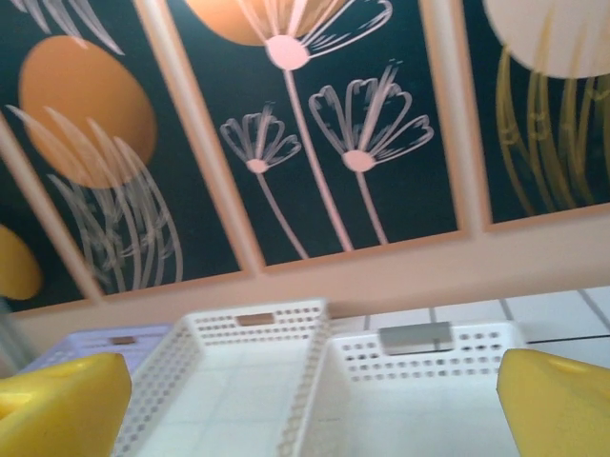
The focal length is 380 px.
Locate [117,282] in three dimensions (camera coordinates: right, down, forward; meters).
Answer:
(-0.354, 0.094, 0.708)

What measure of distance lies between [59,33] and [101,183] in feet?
0.73

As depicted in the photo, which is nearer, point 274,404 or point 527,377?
point 527,377

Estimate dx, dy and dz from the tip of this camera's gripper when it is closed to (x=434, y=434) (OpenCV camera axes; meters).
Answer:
(0.131, 0.174, 0.291)

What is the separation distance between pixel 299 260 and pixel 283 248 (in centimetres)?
3.3

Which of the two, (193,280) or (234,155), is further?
(193,280)

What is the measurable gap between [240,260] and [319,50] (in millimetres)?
343

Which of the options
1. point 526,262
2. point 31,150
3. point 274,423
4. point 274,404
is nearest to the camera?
point 274,423

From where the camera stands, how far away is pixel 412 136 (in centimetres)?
50.0

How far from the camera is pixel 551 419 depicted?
0.07m

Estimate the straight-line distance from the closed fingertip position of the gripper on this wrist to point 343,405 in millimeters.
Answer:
382

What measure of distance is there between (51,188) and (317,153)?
18.65 inches

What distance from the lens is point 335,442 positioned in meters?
0.39

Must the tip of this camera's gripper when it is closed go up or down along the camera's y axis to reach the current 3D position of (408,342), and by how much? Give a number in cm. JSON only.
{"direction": "down", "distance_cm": 9.0}

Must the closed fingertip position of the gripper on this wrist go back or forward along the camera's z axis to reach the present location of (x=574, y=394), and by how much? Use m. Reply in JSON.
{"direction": "back", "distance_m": 0.025}

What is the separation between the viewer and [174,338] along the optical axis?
1.917 feet

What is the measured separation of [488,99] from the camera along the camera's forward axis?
1.524 ft

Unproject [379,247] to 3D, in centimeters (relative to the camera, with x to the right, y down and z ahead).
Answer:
(11.4, 2.2, 57.3)

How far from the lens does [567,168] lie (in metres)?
0.48

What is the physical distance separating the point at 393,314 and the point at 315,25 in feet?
1.40

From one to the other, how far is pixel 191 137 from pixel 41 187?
311mm

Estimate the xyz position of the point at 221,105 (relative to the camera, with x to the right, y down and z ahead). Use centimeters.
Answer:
(-11.8, -18.0, 53.2)

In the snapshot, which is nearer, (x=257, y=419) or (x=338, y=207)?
(x=257, y=419)

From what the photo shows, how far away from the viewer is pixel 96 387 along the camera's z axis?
0.267 ft

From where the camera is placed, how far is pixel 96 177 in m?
0.62

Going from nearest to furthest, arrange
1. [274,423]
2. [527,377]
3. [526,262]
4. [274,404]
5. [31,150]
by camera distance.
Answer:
[527,377], [274,423], [274,404], [526,262], [31,150]

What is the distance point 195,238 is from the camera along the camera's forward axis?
0.63 m
